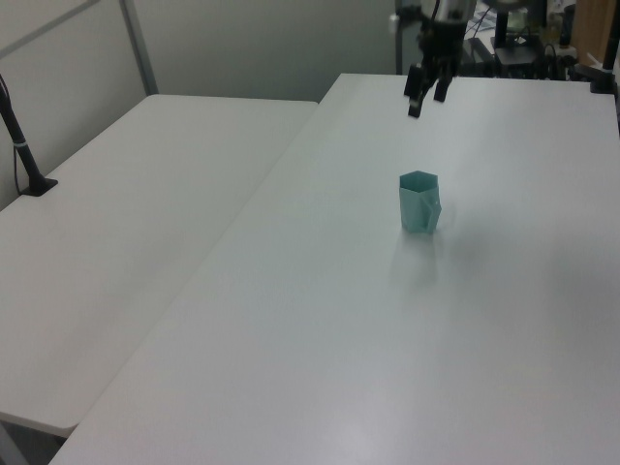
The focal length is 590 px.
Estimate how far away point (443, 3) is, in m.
0.948
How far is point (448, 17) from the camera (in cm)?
95.9
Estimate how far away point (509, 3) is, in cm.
84.2
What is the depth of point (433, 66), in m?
1.023
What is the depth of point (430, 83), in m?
1.031
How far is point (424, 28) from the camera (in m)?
1.000
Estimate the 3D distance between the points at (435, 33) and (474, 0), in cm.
7.7
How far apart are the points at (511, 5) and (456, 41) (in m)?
0.154
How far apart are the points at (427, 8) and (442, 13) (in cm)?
2.8
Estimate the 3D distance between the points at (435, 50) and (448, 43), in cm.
2.4
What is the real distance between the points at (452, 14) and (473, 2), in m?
0.039
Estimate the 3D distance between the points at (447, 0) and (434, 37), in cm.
6.5
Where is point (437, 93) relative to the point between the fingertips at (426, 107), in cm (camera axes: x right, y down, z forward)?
2.5, -3.1, 2.3
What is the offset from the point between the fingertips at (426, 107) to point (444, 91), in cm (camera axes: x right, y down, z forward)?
3.5, -3.2, 1.2
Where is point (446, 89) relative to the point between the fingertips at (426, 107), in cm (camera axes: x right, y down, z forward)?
3.8, -3.4, 0.7
